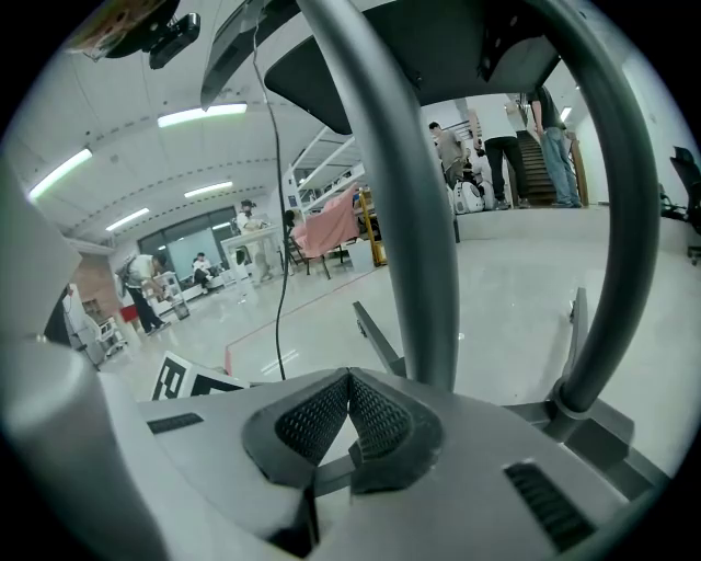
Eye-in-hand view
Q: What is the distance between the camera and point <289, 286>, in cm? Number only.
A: 177.5
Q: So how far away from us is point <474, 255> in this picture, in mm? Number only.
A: 1110
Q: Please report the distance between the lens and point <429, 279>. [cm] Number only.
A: 10.1
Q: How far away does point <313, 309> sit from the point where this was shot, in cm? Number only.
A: 97.2
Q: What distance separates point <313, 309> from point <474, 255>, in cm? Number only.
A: 125.5
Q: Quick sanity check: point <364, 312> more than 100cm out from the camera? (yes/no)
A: No.
